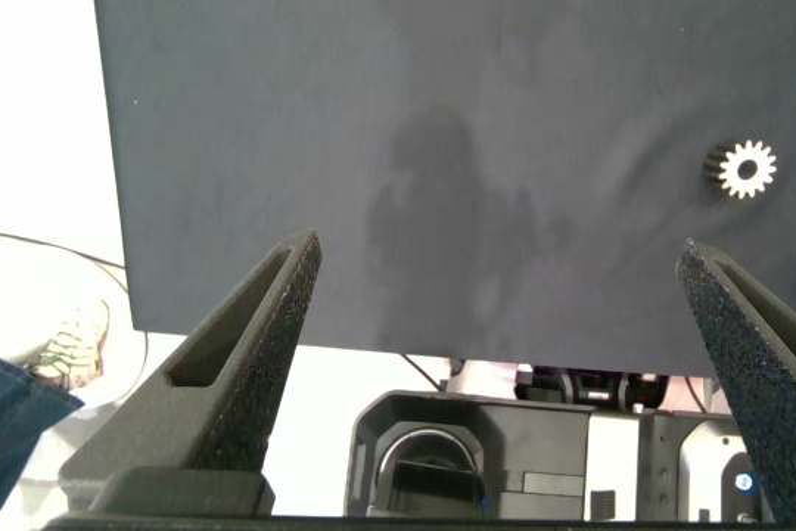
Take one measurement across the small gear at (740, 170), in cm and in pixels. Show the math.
Physical size ~ 3.9 cm
Edges: (737, 143), (743, 196)
Size in the image = sqrt((743 - 737)**2 + (196 - 143)**2) = 53 px
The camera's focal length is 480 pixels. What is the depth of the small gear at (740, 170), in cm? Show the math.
Depth = focal length * physical size / size in the image = 480 * 3.9 / 53 = 35.3 cm
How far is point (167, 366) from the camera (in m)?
0.08
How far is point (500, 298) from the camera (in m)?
0.40
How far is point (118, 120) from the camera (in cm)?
35.0
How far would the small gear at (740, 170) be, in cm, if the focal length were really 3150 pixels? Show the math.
Depth = focal length * physical size / size in the image = 3150 * 3.9 / 53 = 231.8 cm
